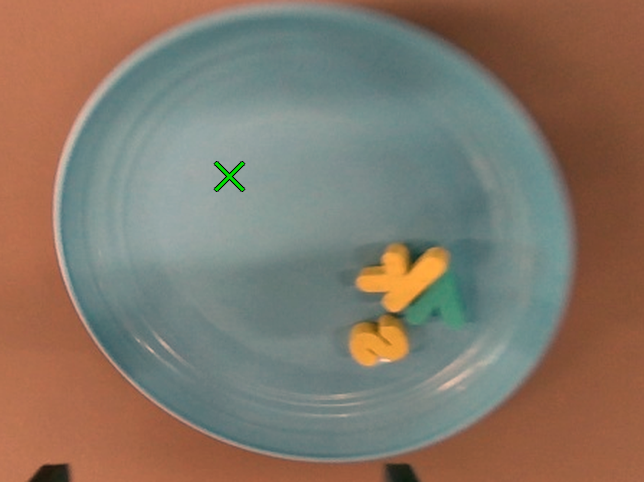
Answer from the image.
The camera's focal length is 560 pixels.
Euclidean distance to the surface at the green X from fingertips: 11.4 cm
